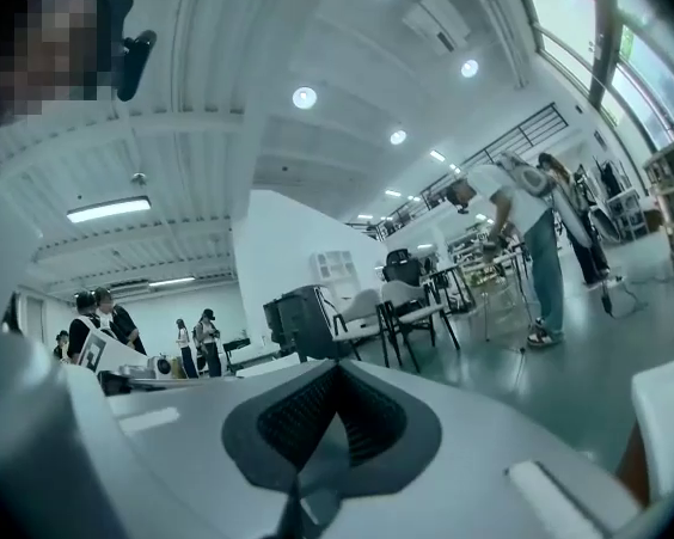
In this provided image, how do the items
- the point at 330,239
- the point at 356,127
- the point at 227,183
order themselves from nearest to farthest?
the point at 227,183, the point at 330,239, the point at 356,127

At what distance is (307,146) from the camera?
18.402ft

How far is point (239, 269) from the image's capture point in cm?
243.4

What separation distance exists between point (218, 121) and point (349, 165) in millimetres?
6626

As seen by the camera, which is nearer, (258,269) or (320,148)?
(258,269)

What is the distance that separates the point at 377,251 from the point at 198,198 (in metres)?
4.39

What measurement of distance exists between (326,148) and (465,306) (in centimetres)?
651.7

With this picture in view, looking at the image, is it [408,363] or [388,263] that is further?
[388,263]

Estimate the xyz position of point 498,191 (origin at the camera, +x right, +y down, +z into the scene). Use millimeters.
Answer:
(1016, -494, 857)

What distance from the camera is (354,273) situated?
4.28m

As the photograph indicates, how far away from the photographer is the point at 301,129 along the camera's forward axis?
191.83 inches

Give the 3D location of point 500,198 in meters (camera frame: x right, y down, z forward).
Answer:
(1.024, -0.449, 0.863)

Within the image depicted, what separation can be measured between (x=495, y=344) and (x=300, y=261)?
3.27 m

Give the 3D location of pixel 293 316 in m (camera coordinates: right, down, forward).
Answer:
(-0.555, 0.591, 2.220)

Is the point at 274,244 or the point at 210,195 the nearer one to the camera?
the point at 210,195

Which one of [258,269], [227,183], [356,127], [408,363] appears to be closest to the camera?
[408,363]

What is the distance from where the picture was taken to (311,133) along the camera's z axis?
5102 mm

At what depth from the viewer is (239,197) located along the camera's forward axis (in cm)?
215.3

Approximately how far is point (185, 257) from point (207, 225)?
160.7 cm

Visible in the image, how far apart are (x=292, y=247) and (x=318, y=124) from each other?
4.27 metres

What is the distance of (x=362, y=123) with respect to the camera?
202.41 inches

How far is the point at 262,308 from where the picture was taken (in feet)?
7.84

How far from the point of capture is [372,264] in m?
4.76
